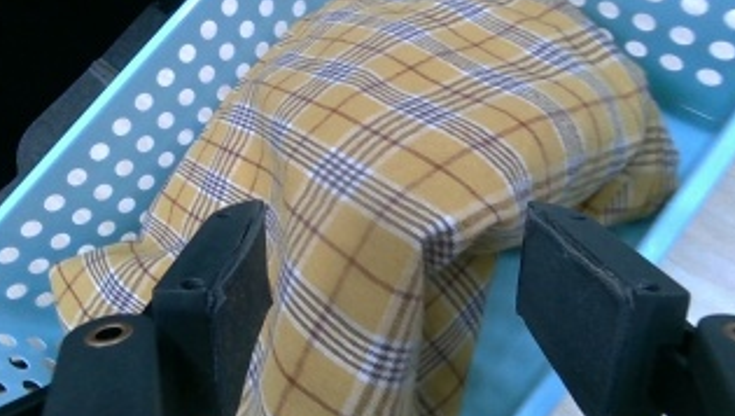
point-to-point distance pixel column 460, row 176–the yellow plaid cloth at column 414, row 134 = 0.022 meters.
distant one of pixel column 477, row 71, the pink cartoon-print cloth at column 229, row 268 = Not visible.
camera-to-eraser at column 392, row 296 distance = Not in view.
